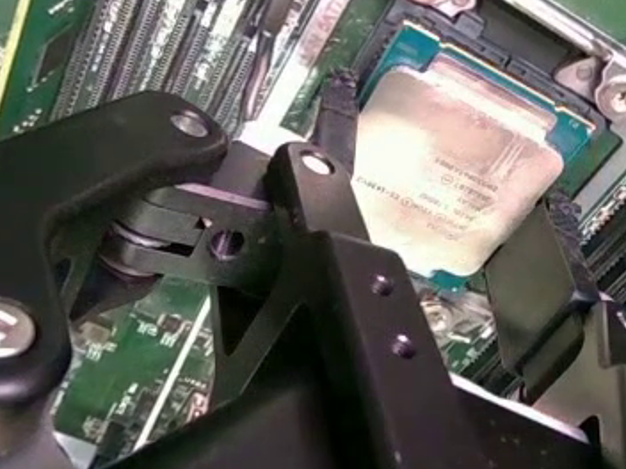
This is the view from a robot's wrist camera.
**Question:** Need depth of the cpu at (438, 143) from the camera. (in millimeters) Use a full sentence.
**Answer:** Seen from the camera, the cpu at (438, 143) lies at a depth of 139 millimeters.

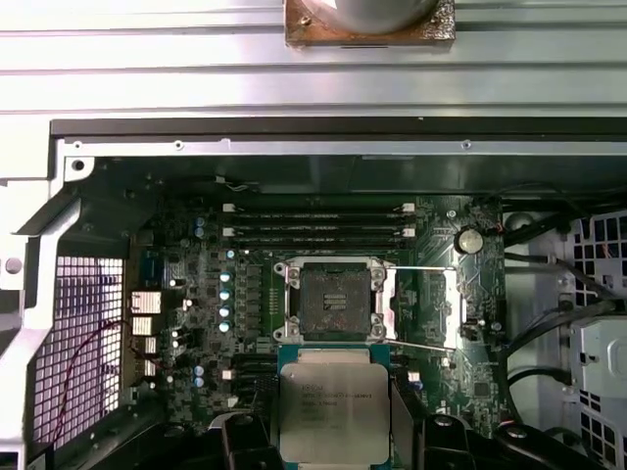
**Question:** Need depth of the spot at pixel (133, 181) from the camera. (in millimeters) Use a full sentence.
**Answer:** Seen from the camera, the spot at pixel (133, 181) lies at a depth of 253 millimeters.

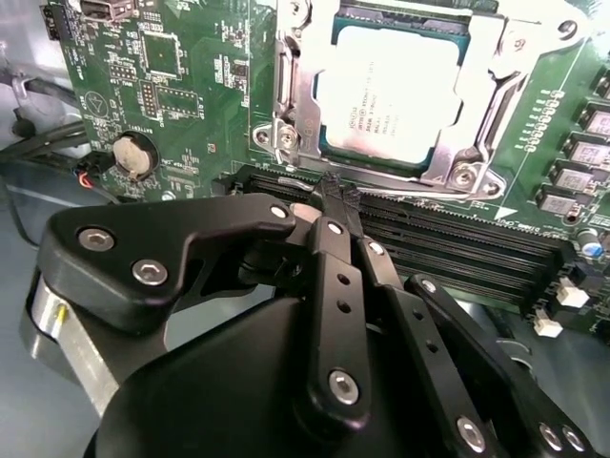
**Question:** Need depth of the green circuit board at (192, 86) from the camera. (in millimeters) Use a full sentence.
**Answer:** Seen from the camera, the green circuit board at (192, 86) lies at a depth of 157 millimeters.

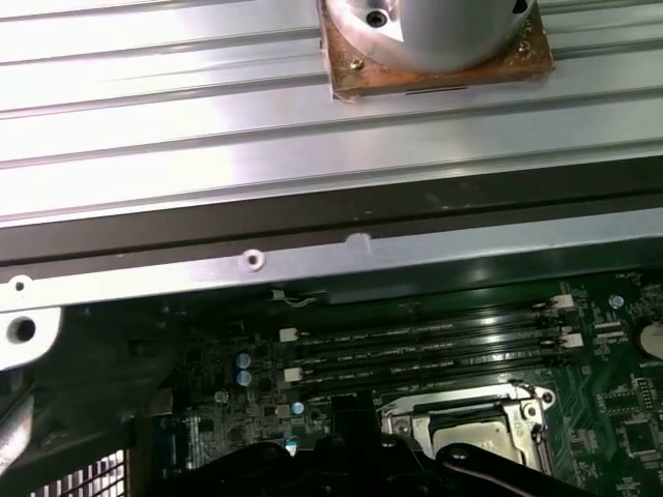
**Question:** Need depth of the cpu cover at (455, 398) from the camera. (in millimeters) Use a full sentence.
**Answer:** Seen from the camera, the cpu cover at (455, 398) lies at a depth of 219 millimeters.

